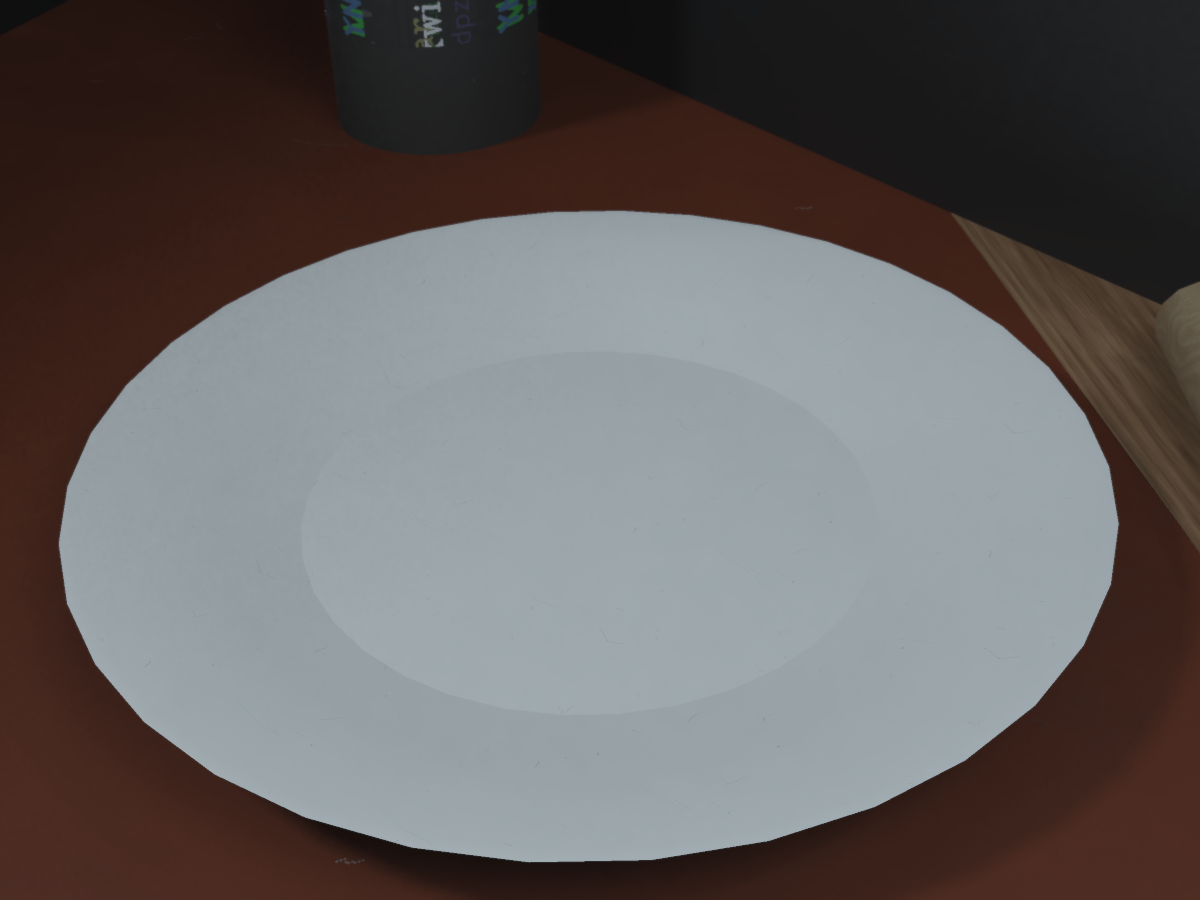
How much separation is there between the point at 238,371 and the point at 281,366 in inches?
0.47

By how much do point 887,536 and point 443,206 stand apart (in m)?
0.218

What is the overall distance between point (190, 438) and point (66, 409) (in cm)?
5.8

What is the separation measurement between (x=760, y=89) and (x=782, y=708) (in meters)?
0.299

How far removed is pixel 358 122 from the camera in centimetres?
55.0

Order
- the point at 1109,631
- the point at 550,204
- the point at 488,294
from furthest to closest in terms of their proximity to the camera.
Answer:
the point at 550,204 > the point at 488,294 > the point at 1109,631

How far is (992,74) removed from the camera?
46.9 cm

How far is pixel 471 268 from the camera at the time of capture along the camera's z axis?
44.8 cm

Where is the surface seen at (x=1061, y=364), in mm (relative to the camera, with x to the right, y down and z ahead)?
(130, -24, 431)

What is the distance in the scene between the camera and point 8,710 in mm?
329

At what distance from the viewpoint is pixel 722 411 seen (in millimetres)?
408

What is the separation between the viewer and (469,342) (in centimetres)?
43.2

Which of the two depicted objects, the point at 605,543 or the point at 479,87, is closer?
the point at 605,543

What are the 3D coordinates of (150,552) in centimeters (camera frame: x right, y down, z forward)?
(-10.2, 2.3, 34.7)

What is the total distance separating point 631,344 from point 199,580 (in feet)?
0.479

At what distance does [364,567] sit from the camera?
1.178 ft

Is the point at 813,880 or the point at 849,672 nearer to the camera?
the point at 813,880

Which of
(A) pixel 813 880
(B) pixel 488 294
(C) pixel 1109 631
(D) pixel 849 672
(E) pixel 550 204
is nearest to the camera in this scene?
(A) pixel 813 880

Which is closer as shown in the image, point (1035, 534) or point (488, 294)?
point (1035, 534)

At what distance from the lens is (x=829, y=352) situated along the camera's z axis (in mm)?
419

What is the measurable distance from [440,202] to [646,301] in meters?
0.108

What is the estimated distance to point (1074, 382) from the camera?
424 millimetres

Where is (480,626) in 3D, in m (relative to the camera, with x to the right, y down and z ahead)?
(-0.027, 0.039, 0.342)
